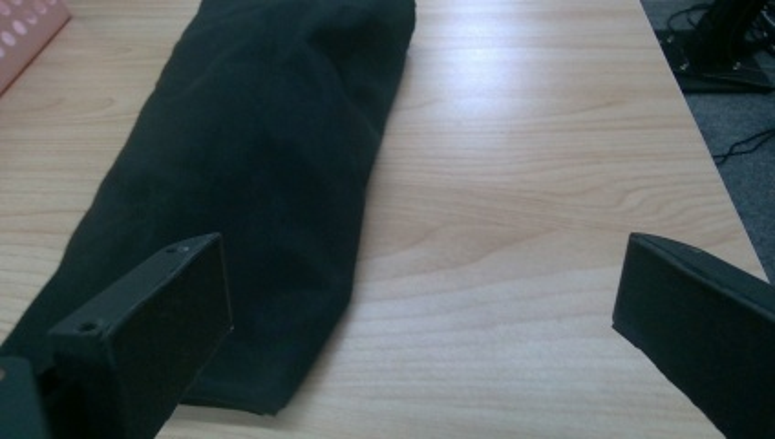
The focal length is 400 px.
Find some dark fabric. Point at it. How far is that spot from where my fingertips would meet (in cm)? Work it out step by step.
Where the fingertips would meet: pixel (418, 242), depth: about 11.2 cm
Dark fabric: pixel (244, 165), depth: about 17.9 cm
Forward = object depth - fingertip depth = 17.9 - 11.2 = 6.7 cm
Right of the fingertips: about -7.3 cm
Down from the fingertips: about -3.1 cm
Distance = sqrt(forward^2 + right^2 + down^2) = sqrt(6.7^2 + (-7.3)^2 + (-3.1)^2) = 10.4 cm
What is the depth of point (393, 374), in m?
0.167
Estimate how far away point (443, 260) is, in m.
0.194
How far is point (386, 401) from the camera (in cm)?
16.1
